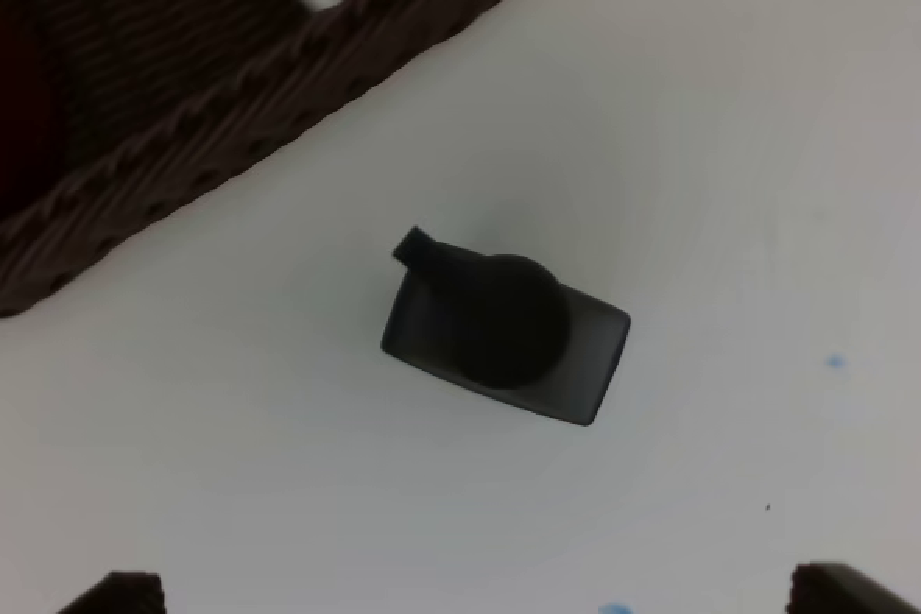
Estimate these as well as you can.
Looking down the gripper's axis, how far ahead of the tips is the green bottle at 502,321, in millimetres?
90

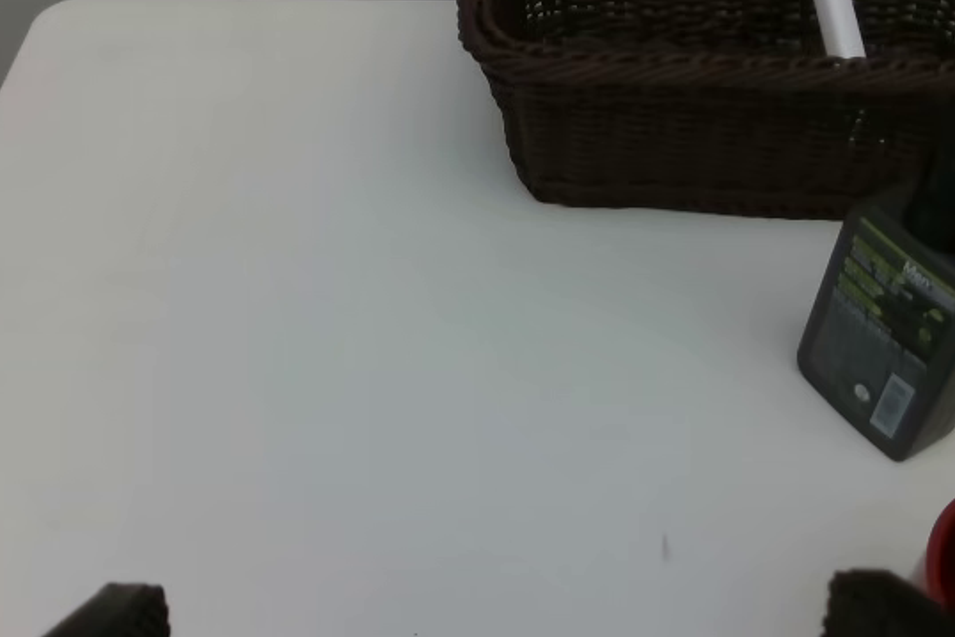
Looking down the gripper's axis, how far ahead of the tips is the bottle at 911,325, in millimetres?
277

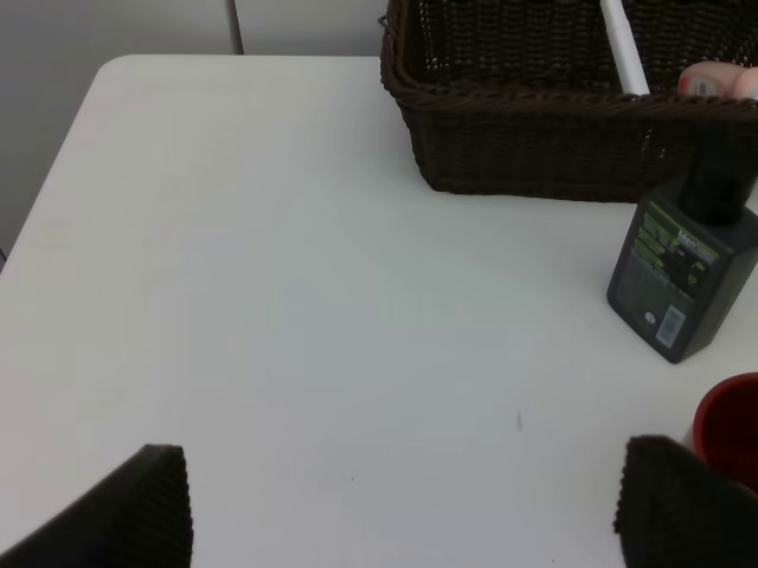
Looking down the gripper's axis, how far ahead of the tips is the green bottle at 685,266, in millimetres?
256

